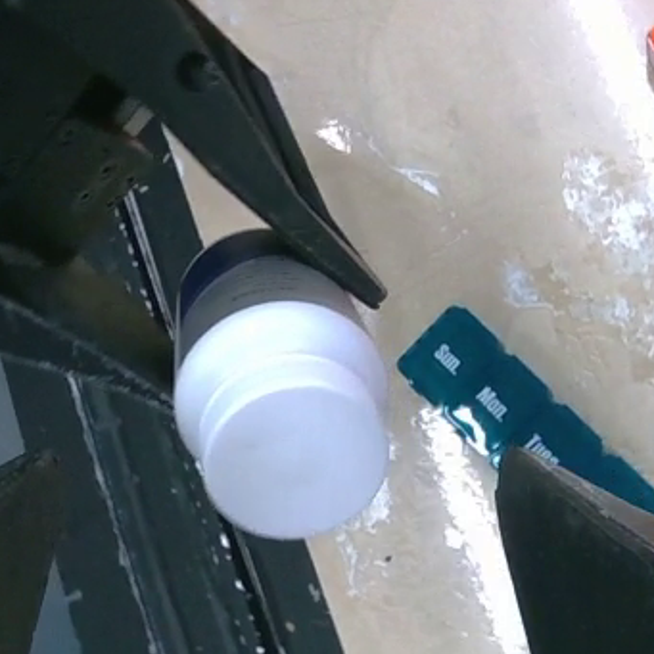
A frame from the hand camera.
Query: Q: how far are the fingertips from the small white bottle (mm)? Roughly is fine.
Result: Approximately 20 mm.
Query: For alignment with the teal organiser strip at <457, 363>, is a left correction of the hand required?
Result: No
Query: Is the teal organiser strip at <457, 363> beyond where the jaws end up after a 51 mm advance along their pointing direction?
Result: Yes
